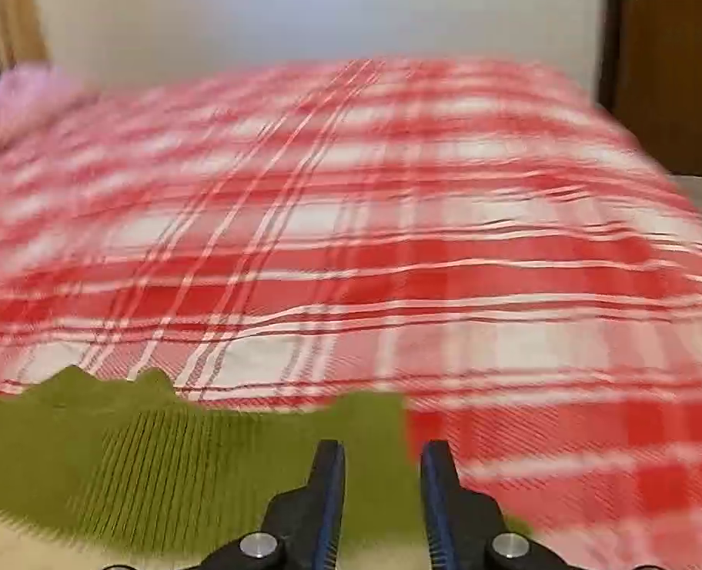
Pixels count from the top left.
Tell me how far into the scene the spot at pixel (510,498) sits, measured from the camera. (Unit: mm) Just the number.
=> 192
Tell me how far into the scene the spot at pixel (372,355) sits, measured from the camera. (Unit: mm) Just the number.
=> 281
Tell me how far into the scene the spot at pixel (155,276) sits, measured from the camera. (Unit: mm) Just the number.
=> 376
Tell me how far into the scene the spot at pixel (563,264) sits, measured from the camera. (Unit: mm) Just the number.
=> 332
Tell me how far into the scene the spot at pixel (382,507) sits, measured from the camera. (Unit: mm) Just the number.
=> 174
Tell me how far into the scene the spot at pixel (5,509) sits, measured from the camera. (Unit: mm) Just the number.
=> 189
